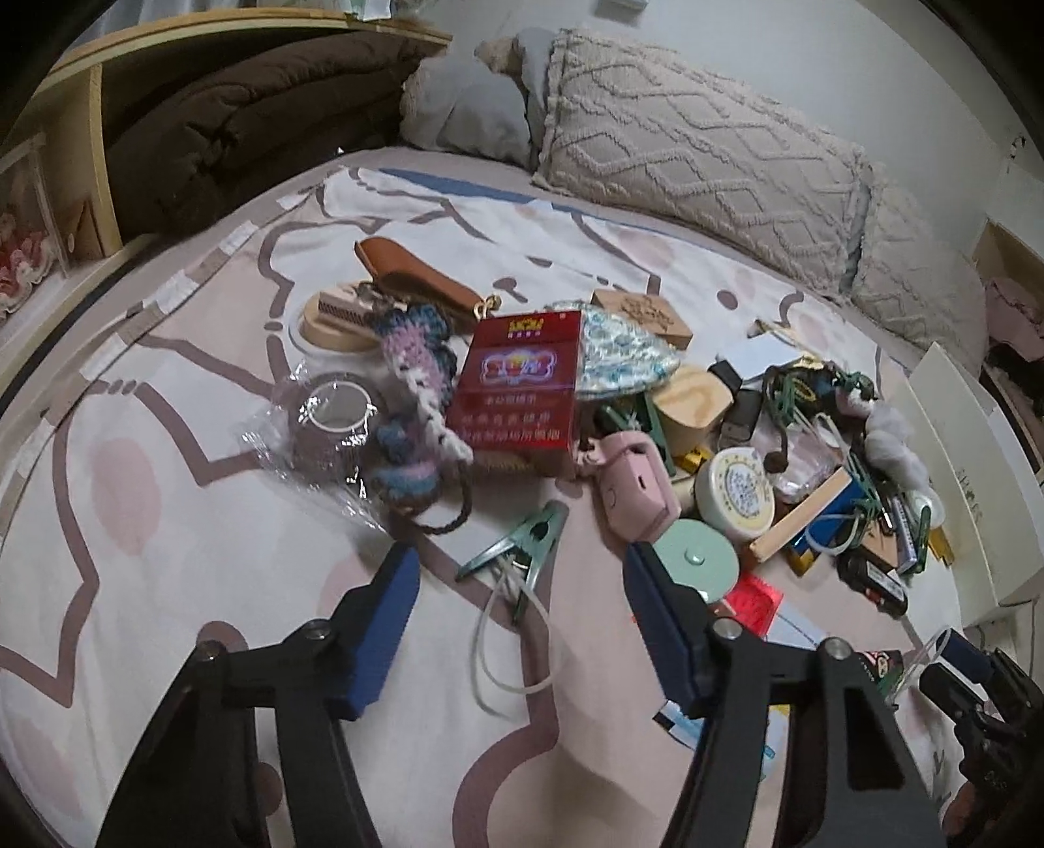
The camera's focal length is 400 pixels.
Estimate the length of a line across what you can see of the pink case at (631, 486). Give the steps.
Physical span ≈ 3.4 cm
Edge pixels: (602, 504), (665, 468)
Apparent span = √((665 − 602)² + (504 − 468)²) = 73 px
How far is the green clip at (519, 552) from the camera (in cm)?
16.3
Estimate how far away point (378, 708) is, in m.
0.112
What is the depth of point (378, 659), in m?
0.078
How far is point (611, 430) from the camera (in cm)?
19.5
